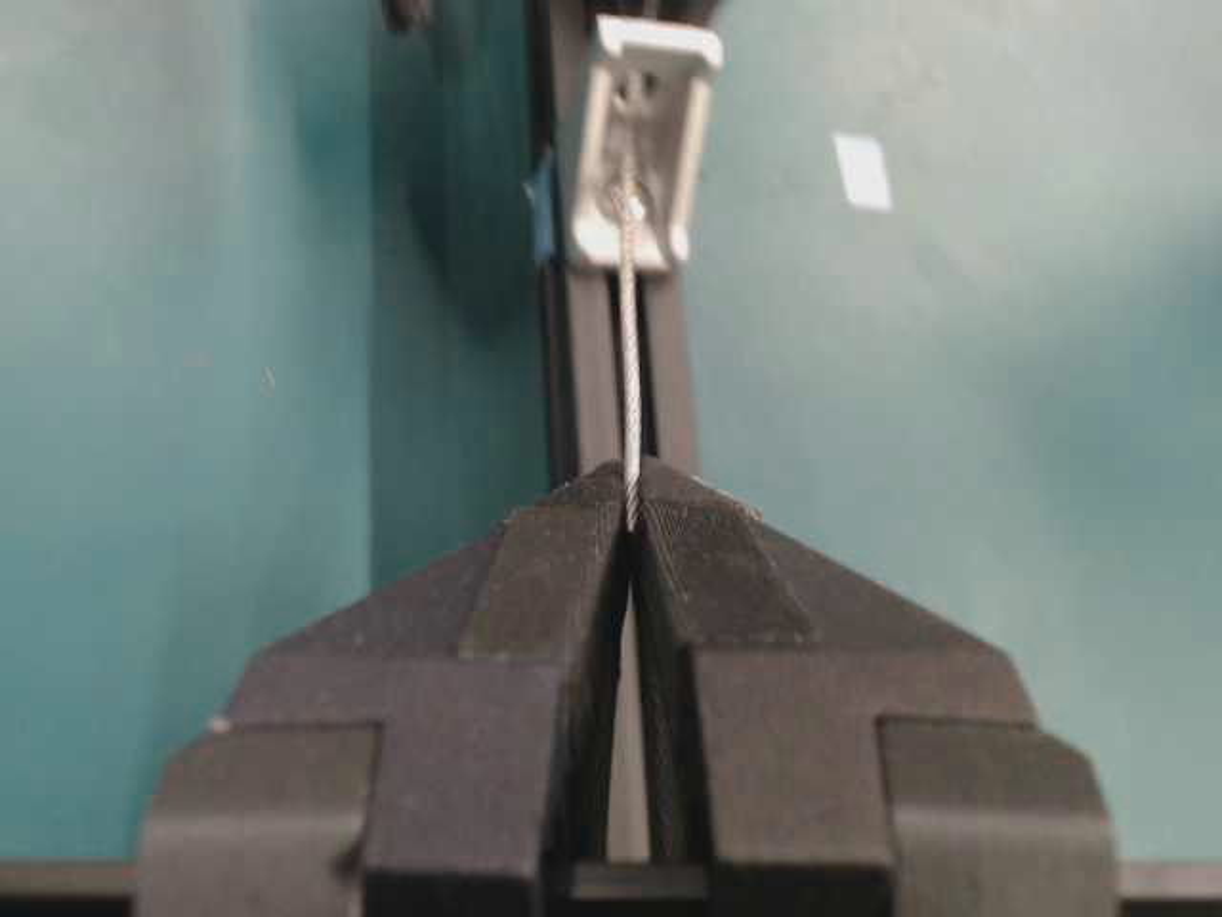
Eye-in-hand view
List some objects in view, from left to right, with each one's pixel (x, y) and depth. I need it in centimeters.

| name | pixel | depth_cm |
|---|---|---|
| white metal bracket | [648, 83] | 18.8 |
| white paper piece | [862, 165] | 26.5 |

